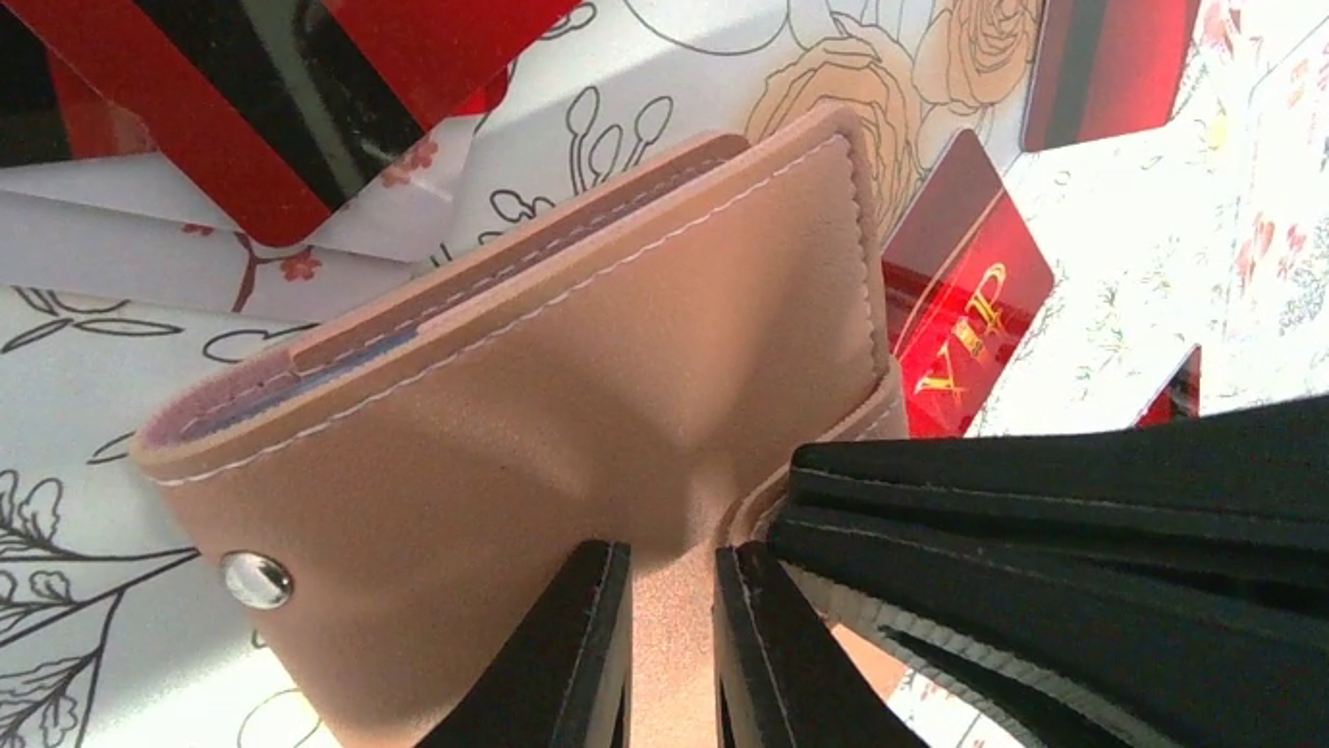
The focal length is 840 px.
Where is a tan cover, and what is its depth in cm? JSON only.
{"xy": [647, 347], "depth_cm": 8.9}
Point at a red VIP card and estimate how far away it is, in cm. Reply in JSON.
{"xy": [965, 267], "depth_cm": 14.7}
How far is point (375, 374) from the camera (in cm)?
7.4
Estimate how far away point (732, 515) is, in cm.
10.2
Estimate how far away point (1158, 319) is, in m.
0.21
